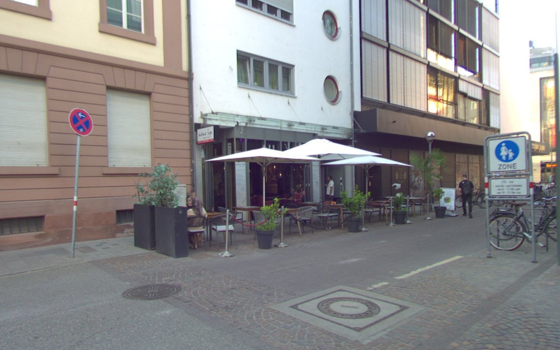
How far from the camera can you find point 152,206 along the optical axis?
8.11m

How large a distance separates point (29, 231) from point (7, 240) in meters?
0.51

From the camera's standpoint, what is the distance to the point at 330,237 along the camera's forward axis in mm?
9892

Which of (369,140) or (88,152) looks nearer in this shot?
(88,152)

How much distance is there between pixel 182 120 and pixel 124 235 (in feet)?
12.4

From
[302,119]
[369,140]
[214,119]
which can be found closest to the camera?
[214,119]

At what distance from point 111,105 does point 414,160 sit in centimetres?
1355

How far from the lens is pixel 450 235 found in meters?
10.0

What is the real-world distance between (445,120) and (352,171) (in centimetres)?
1120

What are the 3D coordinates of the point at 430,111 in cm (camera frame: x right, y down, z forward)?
(929, -381, 2292)

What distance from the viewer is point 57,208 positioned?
29.1 ft

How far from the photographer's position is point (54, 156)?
890 cm

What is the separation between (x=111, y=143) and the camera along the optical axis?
10.1 meters

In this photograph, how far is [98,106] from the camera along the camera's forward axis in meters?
9.65

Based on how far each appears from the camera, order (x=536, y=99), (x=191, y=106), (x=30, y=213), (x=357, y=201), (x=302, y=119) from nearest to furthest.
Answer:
(x=30, y=213)
(x=357, y=201)
(x=191, y=106)
(x=302, y=119)
(x=536, y=99)

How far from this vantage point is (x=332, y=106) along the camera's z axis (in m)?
16.5

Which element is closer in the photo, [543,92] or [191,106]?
[191,106]

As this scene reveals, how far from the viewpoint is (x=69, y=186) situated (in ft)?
29.9

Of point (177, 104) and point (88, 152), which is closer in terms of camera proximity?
point (88, 152)

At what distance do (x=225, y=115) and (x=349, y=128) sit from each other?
23.0ft

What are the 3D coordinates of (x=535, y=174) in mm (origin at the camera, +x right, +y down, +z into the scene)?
(4239, -8, 6209)

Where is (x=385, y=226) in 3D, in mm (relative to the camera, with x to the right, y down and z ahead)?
(3491, 1664, 12205)

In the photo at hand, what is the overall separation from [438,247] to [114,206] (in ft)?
27.0
